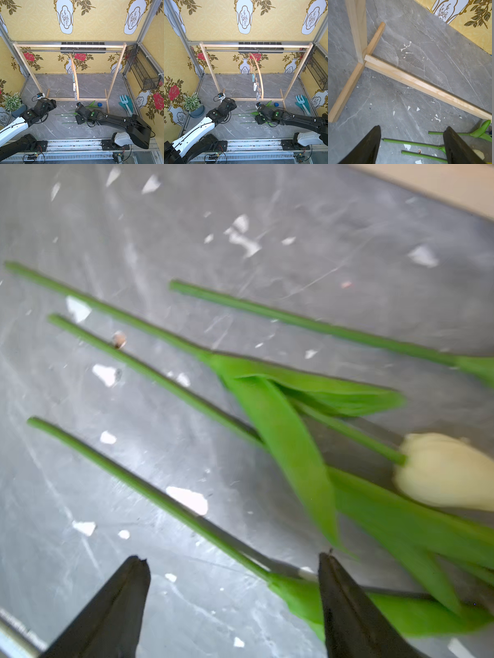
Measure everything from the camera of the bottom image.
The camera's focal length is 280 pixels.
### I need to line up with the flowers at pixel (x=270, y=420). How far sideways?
22 mm right, more or less.

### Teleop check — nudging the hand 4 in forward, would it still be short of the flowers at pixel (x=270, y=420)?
No.

